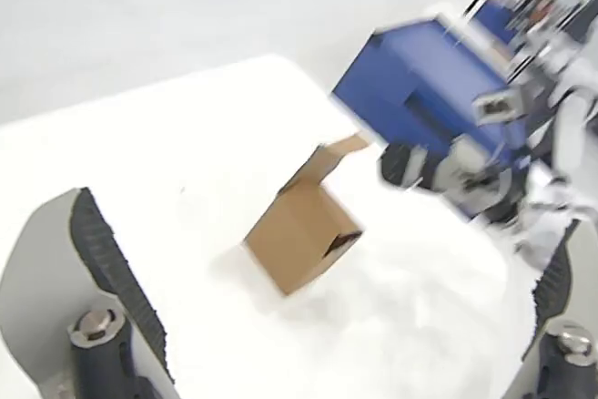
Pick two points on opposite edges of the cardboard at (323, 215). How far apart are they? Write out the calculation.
Actual span: about 9.6 cm
Opposite edges: (286, 183), (354, 242)
Apparent span = sqrt((354 - 286)^2 + (242 - 183)^2) = 90 px
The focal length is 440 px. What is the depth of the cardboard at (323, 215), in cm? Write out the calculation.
Depth = focal length * actual span / apparent span = 440 * 9.6 / 90 = 46.9 cm
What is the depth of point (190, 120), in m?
0.576
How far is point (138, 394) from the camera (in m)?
0.072
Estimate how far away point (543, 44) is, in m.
2.125
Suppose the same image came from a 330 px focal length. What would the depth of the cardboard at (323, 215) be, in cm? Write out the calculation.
Depth = focal length * actual span / apparent span = 330 * 9.6 / 90 = 35.2 cm
